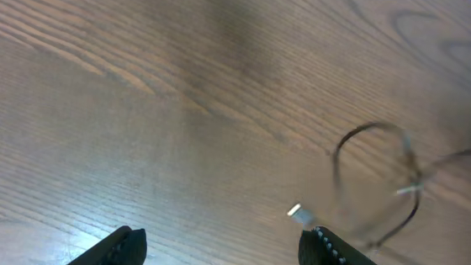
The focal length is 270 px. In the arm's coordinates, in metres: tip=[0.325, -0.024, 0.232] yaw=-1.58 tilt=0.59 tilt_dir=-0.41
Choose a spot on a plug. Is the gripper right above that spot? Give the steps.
Plug: pixel (299, 214)
Going straight down, the gripper lands at: (171, 189)
Offset right in the image ≈ 0.171 m
Offset up in the image ≈ -0.035 m
Image right, in the arm's axes = (cos(yaw), sin(yaw)) = (cos(-1.58), sin(-1.58)) = (-0.009, -1.000)
Image up, in the arm's axes = (-sin(yaw), cos(yaw)) = (1.000, -0.009)
Move = offset right × image right + offset up × image up = 0.171 × (-0.009, -1.000) + (-0.035) × (1.000, -0.009) = (-0.037, -0.171) m
New position = tip + move = (0.325, -0.024) + (-0.037, -0.171) = (0.288, -0.195) m
Distance to move = √((-0.037)² + (-0.171)²) = 0.175 m
Lined up (within 0.02 m)? 0.175 ≥ 0.02, so no
